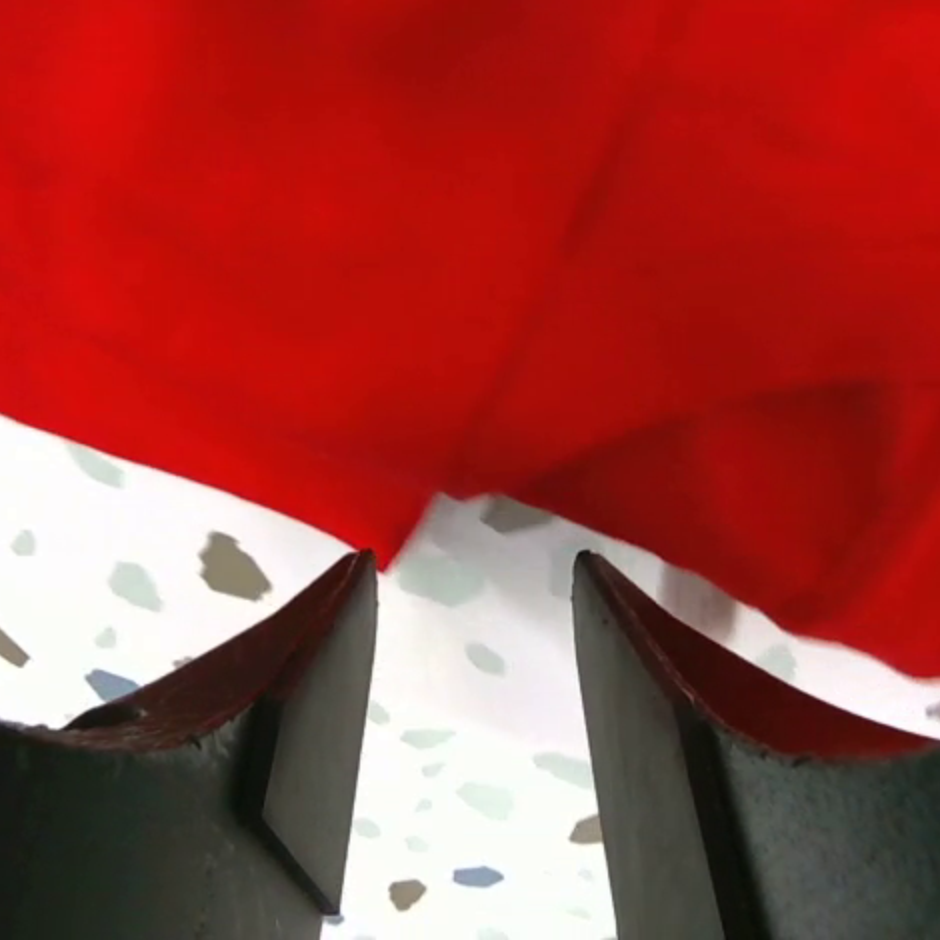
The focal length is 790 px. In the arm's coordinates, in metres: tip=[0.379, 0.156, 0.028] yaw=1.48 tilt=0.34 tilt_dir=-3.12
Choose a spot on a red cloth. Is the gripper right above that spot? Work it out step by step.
Red cloth: at (711, 269)
Going straight down, the gripper lands at: (476, 516)
Gap right in the picture: about 0.037 m
Gap up in the picture: about 0.058 m
Picture right, in the arm's axes = (cos(yaw), sin(yaw)) = (cos(1.48), sin(1.48)) = (0.091, 0.996)
Picture up, in the arm's axes = (-sin(yaw), cos(yaw)) = (-0.996, 0.091)
Move = gap right * picture right + gap up * picture up = 0.037 * (0.091, 0.996) + 0.058 * (-0.996, 0.091) = (-0.054, 0.042) m
Goal = tip + move = (0.379, 0.156) + (-0.054, 0.042) = (0.325, 0.198) m
Length of the move = sqrt((-0.054)^2 + 0.042^2) = 0.068 m
Lined up (within 0.02 m)? 0.068 >= 0.02, so no
